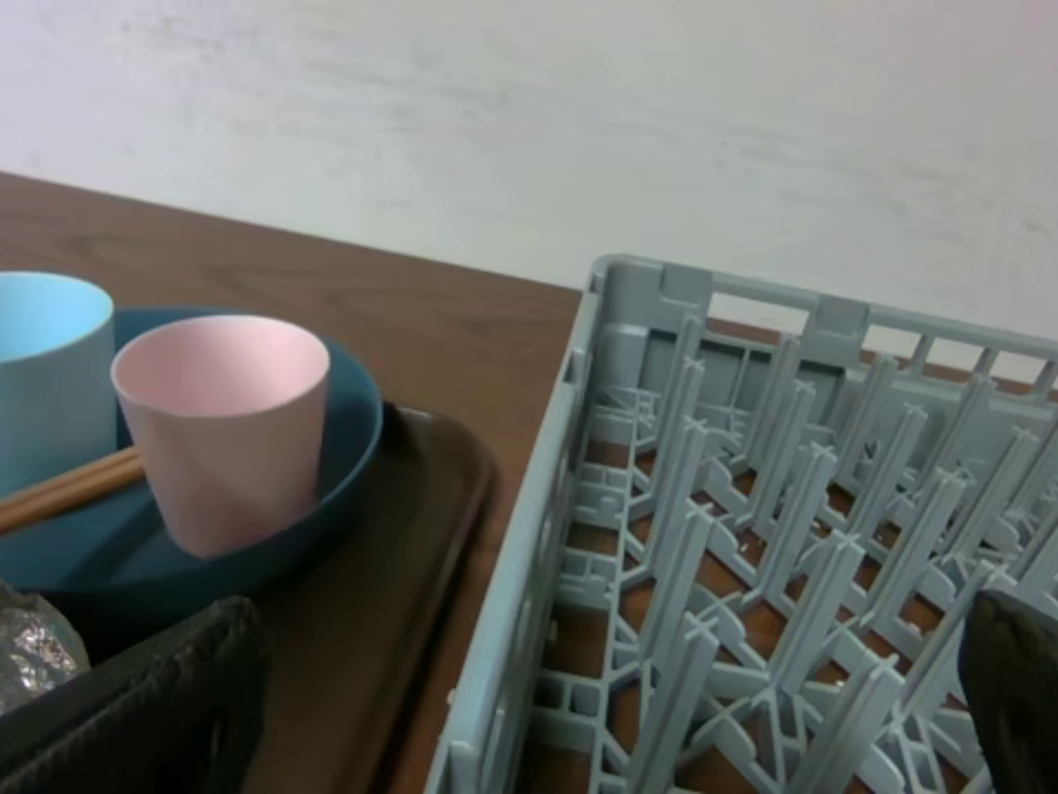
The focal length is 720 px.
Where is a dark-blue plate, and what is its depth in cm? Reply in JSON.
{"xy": [98, 559], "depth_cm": 28.4}
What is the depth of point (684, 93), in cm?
52.6
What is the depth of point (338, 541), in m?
0.32
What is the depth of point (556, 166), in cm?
56.3
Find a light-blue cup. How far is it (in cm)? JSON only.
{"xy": [3, 331], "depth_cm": 29.5}
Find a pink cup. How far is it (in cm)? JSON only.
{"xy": [219, 376], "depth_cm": 30.2}
